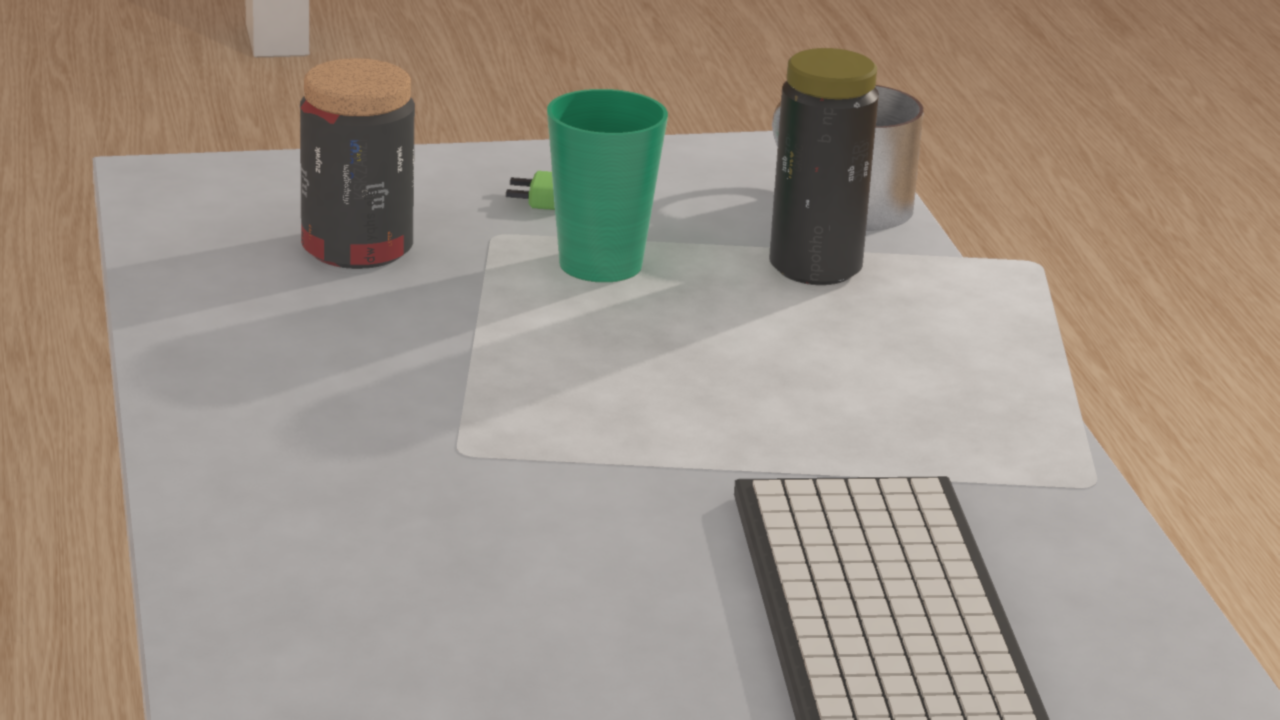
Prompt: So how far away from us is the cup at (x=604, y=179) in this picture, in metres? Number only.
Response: 1.87

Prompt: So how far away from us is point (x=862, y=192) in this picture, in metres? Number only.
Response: 1.90

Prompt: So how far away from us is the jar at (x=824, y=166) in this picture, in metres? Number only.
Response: 1.88

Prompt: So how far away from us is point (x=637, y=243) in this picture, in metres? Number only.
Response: 1.91

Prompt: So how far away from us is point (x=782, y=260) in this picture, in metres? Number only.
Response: 1.93

